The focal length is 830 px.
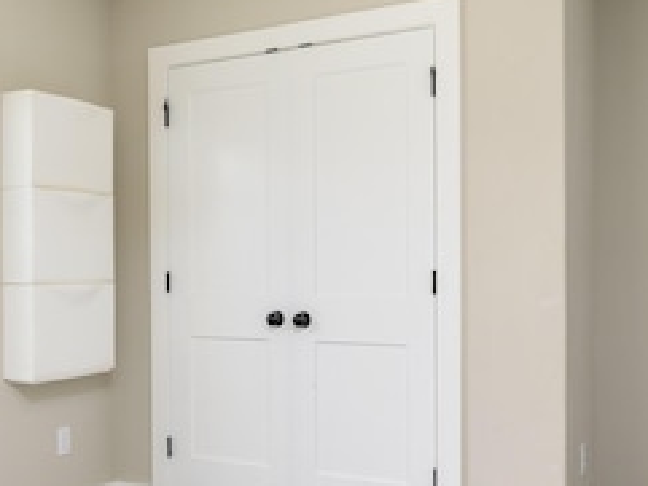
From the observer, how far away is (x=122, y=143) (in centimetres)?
396

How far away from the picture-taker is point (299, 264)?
11.8ft

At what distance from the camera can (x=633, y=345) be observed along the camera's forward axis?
3811 millimetres

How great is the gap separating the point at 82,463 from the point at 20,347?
760 millimetres

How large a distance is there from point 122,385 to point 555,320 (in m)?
2.02

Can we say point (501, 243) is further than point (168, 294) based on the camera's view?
No

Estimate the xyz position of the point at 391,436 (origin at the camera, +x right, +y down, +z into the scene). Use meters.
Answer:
(0.26, 0.79, 3.44)

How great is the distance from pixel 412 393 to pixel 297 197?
0.95 m

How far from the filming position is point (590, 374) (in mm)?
3675

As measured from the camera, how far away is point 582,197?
3.53 metres

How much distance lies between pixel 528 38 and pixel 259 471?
82.7 inches

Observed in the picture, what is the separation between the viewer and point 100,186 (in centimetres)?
367

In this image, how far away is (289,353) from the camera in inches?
143

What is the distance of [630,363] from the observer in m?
3.81

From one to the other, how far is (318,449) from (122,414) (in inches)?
40.8

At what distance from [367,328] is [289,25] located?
134 cm

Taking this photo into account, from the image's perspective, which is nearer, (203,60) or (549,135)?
(549,135)

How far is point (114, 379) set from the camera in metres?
3.97

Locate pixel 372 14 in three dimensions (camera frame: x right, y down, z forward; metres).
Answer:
(0.18, -0.92, 3.47)

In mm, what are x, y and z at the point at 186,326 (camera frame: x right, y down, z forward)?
(-650, 392, 3823)
